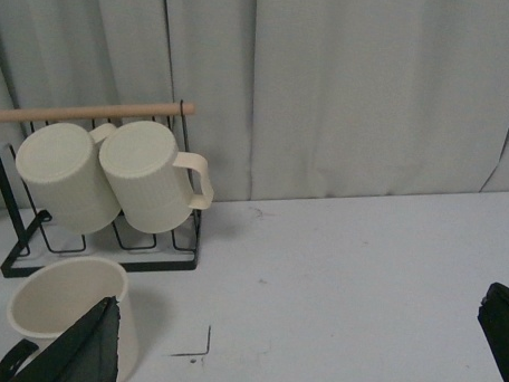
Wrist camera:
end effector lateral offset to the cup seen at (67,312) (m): 0.17 to the left
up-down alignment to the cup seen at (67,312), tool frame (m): 0.22 down
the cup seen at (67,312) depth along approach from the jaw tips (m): 0.22
